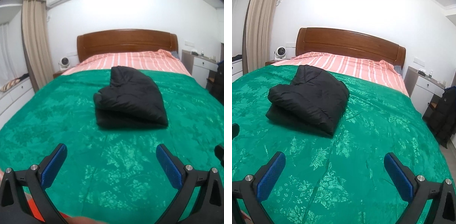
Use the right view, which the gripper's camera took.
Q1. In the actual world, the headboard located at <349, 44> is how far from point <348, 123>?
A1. ~1.52 meters

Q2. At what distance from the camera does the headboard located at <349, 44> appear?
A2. ~1.55 meters

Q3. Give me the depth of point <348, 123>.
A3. ~0.48 meters

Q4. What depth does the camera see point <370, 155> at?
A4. ~0.36 meters

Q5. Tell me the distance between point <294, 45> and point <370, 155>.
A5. ~2.12 meters

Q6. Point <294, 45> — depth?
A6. ~1.70 meters

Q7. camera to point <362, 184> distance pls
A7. ~0.27 meters

